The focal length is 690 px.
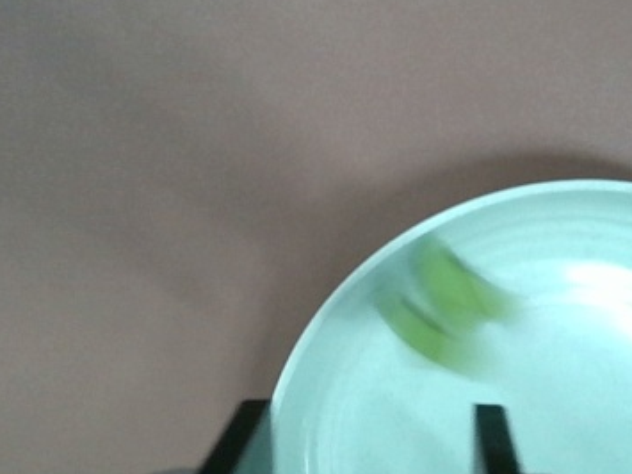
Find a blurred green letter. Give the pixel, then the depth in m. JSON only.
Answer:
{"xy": [442, 296], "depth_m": 0.223}

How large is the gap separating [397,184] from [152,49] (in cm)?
9.0

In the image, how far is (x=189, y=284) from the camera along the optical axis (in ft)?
0.794

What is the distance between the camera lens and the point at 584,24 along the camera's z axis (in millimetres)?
208

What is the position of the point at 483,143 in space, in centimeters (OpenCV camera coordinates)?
(5.5, -3.1, 22.0)

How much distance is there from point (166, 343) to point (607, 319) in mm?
150

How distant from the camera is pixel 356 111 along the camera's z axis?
22.3 cm

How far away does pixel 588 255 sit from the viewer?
8.47 inches

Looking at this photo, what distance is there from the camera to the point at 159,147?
234mm

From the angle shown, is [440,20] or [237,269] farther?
[237,269]

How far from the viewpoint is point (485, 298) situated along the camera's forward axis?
0.736 ft

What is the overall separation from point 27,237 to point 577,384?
0.192 m

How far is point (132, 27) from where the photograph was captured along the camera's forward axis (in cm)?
22.7

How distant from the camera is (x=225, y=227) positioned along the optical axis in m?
0.237

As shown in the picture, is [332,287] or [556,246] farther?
[332,287]

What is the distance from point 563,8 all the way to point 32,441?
0.767ft

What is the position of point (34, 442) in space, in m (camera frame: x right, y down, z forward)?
(-0.097, 0.072, 0.261)

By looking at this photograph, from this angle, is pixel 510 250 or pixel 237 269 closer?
pixel 510 250
